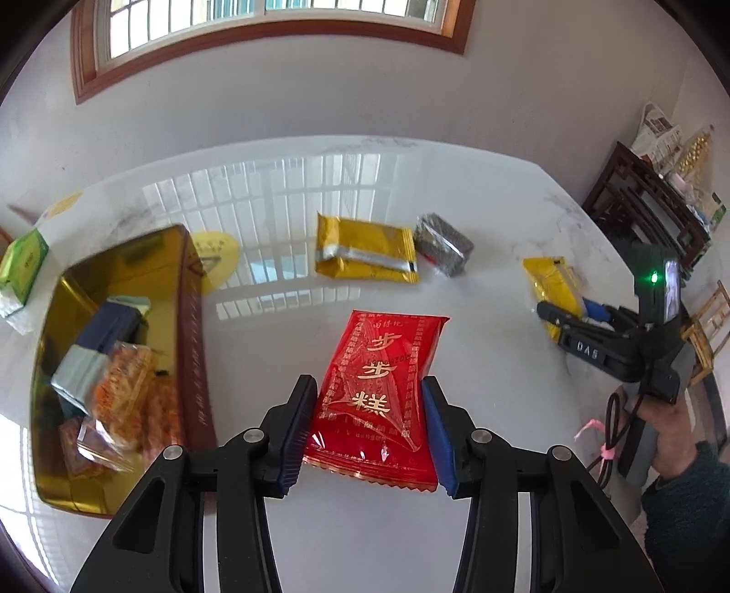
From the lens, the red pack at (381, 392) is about 10.8 centimeters away.
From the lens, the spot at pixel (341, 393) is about 11.1 centimeters away.
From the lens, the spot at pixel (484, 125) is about 101.5 centimeters away.
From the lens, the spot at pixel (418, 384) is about 11.0 centimeters away.
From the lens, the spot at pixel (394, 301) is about 24.4 centimeters away.
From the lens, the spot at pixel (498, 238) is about 32.2 centimeters away.
